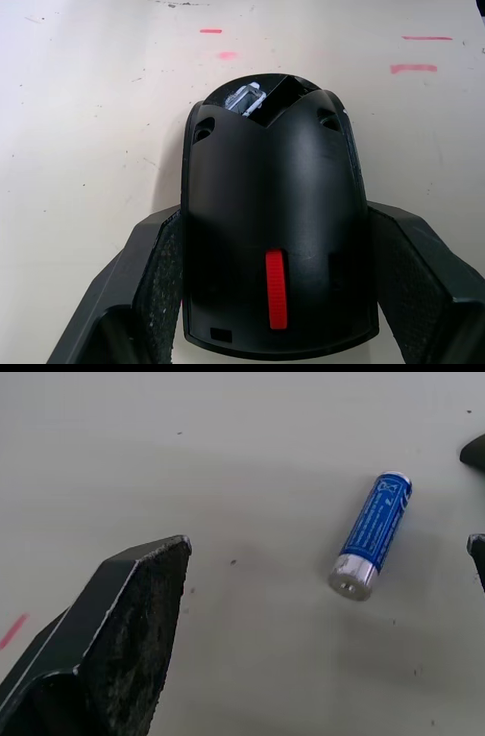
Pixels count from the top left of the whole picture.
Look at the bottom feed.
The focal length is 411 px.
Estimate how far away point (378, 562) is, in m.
0.128
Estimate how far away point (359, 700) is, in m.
0.108
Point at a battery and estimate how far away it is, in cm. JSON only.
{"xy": [371, 534], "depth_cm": 13.3}
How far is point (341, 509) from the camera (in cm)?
15.1
